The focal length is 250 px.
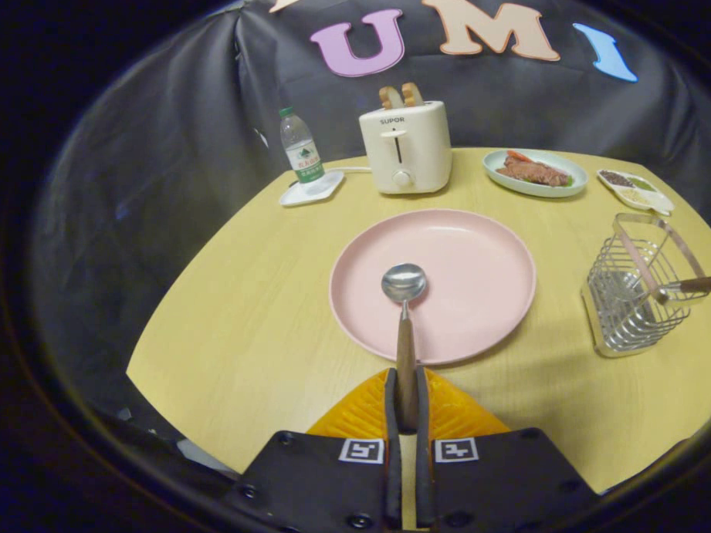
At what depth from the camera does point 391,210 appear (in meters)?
0.39

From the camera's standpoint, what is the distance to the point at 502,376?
158 mm

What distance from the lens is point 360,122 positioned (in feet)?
1.10

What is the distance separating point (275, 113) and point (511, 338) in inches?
37.51

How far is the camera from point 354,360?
21.5cm

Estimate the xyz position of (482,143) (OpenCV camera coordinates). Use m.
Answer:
(0.347, -0.423, 0.591)

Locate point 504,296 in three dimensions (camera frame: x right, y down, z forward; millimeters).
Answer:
(140, 33, 208)

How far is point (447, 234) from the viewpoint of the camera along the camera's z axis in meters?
0.30

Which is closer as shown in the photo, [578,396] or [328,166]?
[578,396]

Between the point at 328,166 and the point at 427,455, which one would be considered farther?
the point at 328,166

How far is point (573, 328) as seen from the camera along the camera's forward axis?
0.16 metres

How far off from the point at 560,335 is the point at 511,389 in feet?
0.24

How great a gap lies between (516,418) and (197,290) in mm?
497

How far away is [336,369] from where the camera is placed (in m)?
0.21

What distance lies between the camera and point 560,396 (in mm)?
121

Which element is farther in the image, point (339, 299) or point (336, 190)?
point (336, 190)

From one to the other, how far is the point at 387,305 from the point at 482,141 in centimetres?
66.1

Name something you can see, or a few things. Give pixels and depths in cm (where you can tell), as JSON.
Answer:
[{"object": "wire cutlery holder", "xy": [631, 298]}, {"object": "water bottle", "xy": [301, 148]}, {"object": "small divided sauce dish", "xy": [635, 189]}, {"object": "pink plate", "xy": [465, 247], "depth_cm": 27.3}, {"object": "fork", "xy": [708, 283]}, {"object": "white toaster", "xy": [406, 146], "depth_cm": 33.0}]
